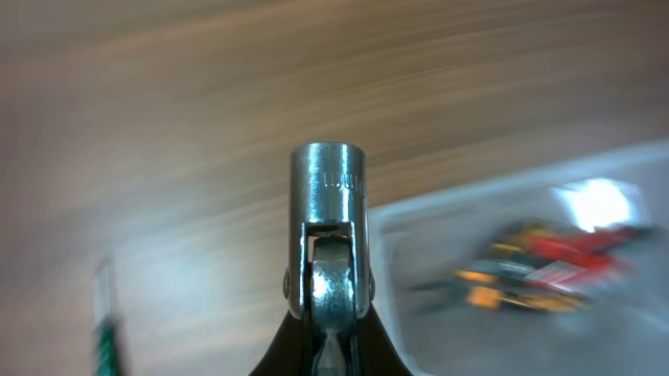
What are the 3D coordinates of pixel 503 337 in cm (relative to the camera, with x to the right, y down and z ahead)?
(16.7, 14.8, 33.5)

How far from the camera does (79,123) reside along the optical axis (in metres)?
0.385

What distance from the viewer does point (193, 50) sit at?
403 millimetres

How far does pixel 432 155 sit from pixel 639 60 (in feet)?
0.914

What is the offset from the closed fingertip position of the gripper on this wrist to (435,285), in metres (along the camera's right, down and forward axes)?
(0.102, 0.065, 0.250)

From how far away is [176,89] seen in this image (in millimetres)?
393

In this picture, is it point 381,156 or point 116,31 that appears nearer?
point 381,156

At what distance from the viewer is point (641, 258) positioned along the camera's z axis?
0.350m

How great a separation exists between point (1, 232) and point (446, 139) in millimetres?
494

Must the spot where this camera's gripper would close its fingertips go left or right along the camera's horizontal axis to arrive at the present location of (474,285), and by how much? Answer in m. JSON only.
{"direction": "right", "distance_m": 0.141}

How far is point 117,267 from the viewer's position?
35.2cm

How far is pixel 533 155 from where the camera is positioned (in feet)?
1.231

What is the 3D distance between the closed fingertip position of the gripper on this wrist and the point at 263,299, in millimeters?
271

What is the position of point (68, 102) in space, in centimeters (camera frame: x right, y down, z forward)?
(-31.2, -10.0, 39.1)

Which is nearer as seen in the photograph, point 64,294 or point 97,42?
point 64,294

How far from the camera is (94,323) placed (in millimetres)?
341

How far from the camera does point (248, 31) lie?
408 mm

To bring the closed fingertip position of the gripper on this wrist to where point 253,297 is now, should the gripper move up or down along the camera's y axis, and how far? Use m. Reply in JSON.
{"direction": "down", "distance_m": 0.077}

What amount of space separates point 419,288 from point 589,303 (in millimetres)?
173

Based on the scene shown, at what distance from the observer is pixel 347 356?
2.68 inches

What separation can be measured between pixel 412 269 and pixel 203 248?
0.219m

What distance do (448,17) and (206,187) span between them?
1.150ft

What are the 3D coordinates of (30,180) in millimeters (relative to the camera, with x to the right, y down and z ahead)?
(-338, -10, 372)

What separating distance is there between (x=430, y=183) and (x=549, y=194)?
13.0 cm

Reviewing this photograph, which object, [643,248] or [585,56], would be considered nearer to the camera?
[643,248]
